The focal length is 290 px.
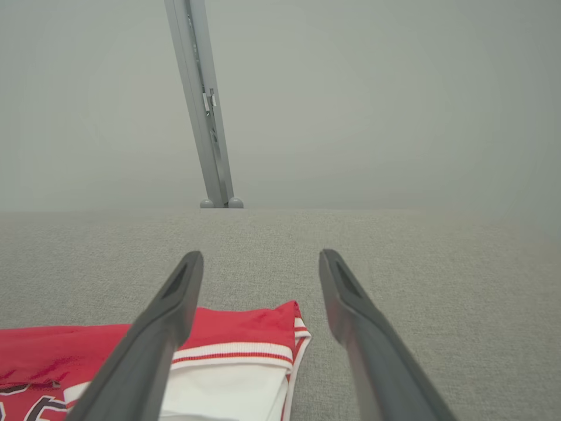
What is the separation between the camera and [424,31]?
1.720ft

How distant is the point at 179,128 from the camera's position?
662 mm

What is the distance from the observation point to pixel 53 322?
0.792ft

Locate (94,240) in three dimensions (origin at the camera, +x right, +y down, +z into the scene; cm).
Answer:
(-24.9, 4.0, 36.7)

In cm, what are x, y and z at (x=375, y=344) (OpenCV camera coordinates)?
(2.3, 3.2, 6.8)

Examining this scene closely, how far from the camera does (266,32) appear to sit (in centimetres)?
55.8

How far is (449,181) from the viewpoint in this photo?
644mm

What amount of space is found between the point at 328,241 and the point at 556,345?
209 mm

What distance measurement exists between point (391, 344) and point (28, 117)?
94.8 cm

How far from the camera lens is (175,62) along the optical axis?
23.48 inches

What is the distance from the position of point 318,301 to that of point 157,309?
0.663 ft

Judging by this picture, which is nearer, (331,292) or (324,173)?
(331,292)

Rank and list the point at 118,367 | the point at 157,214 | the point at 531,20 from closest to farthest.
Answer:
the point at 118,367, the point at 157,214, the point at 531,20

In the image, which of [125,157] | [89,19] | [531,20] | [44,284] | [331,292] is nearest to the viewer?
[331,292]

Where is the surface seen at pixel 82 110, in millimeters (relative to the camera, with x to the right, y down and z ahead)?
(-469, -239, 664)

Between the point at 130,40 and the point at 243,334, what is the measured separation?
2.100 ft

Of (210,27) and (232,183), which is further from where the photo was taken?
(232,183)

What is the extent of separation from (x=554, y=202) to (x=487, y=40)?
366 mm

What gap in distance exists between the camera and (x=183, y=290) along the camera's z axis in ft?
0.265

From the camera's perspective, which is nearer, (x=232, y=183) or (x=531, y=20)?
(x=531, y=20)

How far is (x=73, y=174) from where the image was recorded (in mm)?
757

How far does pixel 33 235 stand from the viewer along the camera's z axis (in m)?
0.393

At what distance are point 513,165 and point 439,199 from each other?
0.143 m
